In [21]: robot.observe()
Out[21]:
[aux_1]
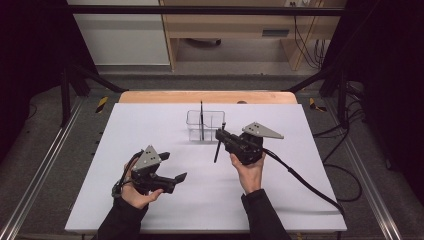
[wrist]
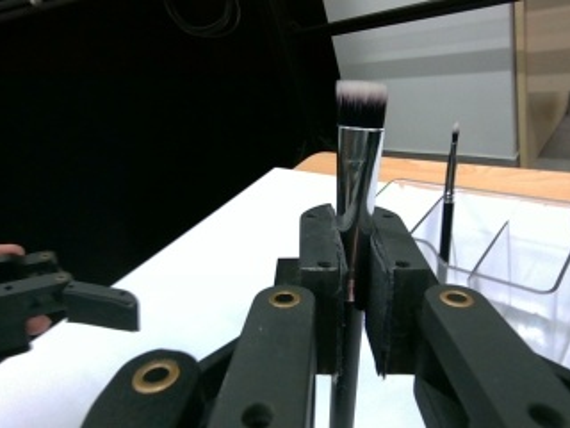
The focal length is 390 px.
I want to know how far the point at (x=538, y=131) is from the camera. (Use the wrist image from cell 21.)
1428 mm
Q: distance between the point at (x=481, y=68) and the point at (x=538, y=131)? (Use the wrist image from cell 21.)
377 mm
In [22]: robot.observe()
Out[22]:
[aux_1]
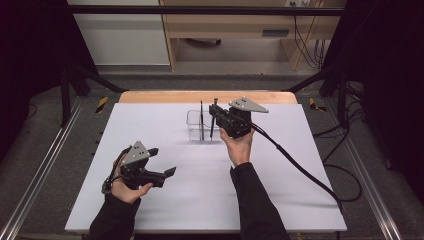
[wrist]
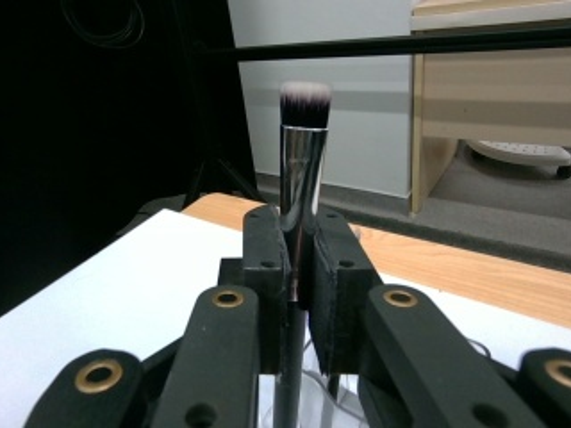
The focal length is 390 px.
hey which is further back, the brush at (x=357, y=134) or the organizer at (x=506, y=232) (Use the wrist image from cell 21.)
the organizer
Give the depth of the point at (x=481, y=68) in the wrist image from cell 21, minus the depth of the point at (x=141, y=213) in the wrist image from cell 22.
-288 mm
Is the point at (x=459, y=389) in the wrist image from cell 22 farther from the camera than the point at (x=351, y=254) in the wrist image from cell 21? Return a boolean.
false
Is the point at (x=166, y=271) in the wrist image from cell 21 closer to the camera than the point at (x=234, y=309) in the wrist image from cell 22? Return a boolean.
false
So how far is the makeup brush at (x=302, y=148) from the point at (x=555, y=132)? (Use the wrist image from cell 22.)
1393 mm
